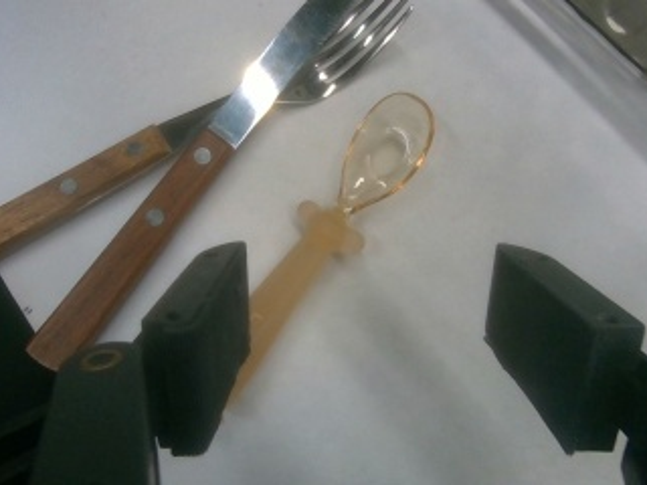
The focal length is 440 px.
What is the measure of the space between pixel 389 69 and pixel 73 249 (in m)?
0.140

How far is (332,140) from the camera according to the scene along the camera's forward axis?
0.558 ft

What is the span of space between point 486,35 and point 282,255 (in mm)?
122

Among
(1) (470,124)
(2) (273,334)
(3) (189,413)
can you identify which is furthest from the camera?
(1) (470,124)

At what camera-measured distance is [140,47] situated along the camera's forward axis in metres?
0.180

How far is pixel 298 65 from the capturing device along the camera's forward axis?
167mm

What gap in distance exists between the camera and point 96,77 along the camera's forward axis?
178 mm

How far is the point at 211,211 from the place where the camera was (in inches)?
6.51

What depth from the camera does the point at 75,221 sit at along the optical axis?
6.51 inches

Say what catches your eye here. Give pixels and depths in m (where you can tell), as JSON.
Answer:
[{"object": "clear amber spoon", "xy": [346, 203]}, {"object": "wood-handled knife", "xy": [195, 172], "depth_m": 0.155}]

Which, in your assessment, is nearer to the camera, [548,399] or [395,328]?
[548,399]

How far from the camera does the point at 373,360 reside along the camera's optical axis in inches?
6.07

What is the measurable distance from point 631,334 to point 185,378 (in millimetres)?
68

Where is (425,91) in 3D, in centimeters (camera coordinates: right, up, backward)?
(4.1, 6.0, -17.4)

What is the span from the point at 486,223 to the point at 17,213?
0.169 meters

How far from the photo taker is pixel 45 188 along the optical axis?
0.513 ft

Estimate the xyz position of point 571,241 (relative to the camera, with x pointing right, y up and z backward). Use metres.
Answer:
(0.091, 0.000, -0.160)

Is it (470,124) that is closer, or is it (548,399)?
(548,399)
